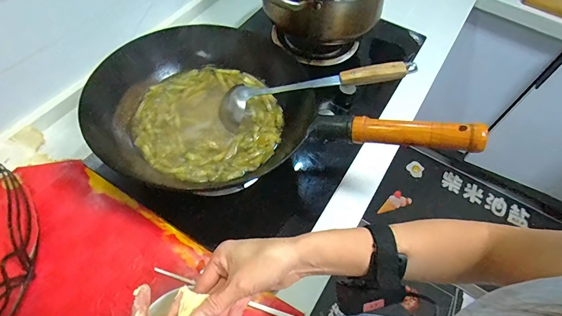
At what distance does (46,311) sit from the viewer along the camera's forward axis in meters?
0.48

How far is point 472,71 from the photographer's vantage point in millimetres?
1313

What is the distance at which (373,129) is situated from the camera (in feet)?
1.47

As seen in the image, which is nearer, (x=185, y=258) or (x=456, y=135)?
(x=456, y=135)

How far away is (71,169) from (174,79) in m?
0.26

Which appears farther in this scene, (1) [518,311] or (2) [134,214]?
(2) [134,214]

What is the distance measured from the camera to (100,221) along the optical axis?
22.01 inches

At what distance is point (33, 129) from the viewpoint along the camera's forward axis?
1.983 ft

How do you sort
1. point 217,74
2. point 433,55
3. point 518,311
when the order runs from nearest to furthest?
point 518,311
point 217,74
point 433,55

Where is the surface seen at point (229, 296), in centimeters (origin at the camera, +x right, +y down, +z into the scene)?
(-4.8, 12.9, 31.0)

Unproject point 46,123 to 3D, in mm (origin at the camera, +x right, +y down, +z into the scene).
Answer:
(-431, -64, 612)

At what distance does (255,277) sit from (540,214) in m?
1.58

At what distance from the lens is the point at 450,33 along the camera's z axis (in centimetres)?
118.3

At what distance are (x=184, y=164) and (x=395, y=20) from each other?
1.12 metres

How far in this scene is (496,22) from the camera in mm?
1045

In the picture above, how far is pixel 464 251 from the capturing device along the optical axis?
0.31 meters

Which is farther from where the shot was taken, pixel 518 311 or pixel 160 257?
pixel 160 257

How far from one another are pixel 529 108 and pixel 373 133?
3.276 ft

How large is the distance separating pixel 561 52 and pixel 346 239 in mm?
1076

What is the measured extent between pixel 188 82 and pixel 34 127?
0.29m

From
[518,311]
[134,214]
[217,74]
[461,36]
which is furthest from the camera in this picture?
[461,36]

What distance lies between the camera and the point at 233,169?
518 mm

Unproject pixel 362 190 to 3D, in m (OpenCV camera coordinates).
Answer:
(0.147, 0.058, 0.597)
